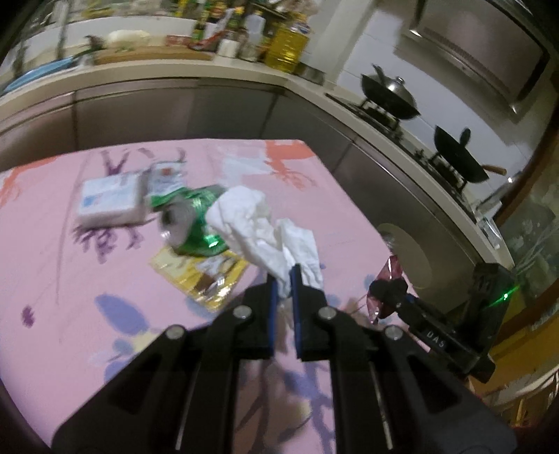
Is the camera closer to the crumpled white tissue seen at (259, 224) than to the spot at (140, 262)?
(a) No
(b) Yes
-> b
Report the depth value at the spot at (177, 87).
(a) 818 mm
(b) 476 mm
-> b
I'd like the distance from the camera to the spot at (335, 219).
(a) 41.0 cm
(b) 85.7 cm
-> a
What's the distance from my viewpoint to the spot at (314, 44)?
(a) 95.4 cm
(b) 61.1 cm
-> a
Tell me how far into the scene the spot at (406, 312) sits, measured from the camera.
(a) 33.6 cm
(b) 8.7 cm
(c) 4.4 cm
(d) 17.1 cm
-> d
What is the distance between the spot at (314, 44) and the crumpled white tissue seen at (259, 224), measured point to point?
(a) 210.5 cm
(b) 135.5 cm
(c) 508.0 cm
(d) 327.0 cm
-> b
